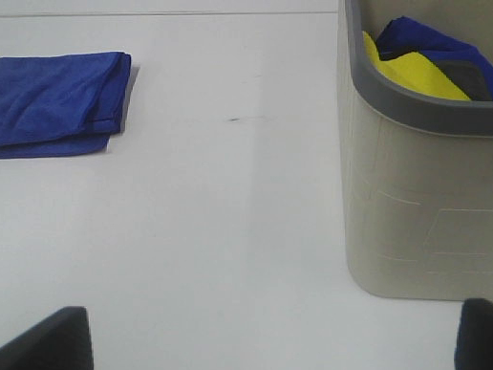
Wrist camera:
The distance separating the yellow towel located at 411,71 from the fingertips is 0.400 m.
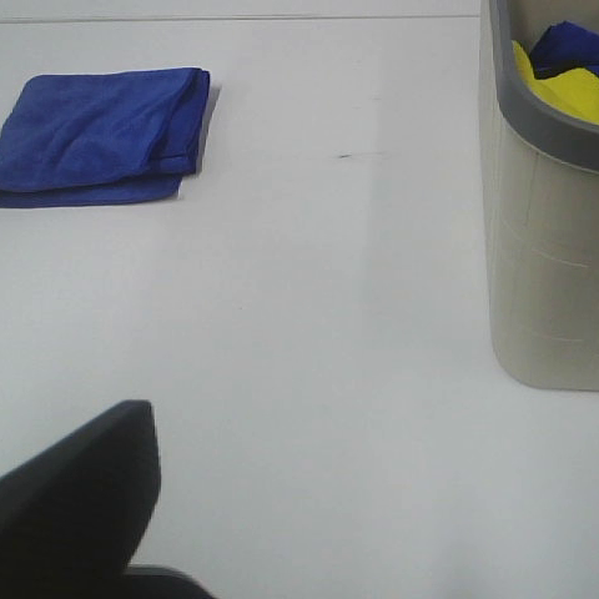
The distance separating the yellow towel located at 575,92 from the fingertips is 0.400 m.
